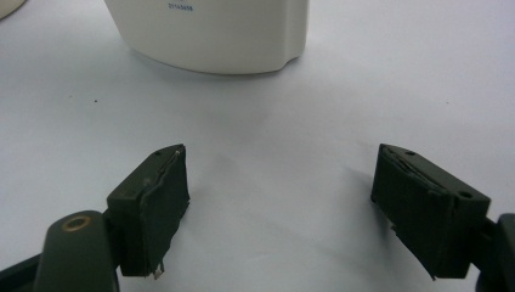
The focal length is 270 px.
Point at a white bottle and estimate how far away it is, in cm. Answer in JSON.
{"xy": [224, 37], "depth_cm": 11.7}
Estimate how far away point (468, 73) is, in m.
0.14
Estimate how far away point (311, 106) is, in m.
0.13
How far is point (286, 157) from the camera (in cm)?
11.3
